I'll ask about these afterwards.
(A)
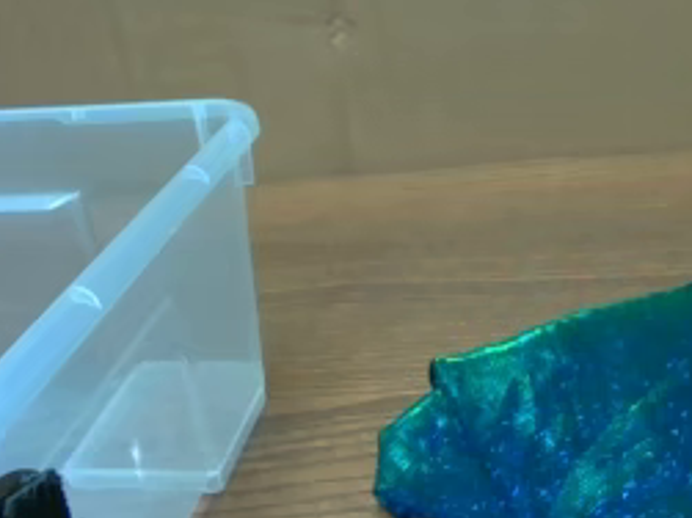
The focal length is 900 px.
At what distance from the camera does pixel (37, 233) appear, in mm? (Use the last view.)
433 millimetres
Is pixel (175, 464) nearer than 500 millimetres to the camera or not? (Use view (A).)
yes
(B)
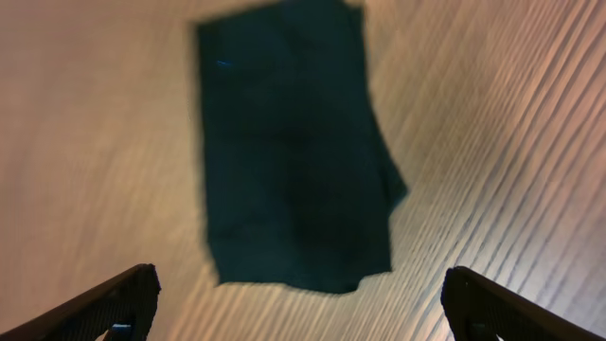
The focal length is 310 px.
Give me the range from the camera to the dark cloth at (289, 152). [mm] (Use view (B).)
239 millimetres
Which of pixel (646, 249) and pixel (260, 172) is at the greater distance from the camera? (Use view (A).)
pixel (260, 172)
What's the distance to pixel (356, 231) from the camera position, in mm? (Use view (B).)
232 millimetres
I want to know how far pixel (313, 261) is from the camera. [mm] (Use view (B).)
239 millimetres
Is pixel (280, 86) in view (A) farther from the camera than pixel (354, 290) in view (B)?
yes
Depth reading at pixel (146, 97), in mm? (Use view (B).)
260 millimetres
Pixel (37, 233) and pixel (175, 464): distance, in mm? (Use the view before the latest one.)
145 millimetres
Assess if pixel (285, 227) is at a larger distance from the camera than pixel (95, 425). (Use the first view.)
yes
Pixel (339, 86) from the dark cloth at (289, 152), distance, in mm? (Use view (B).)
63 millimetres
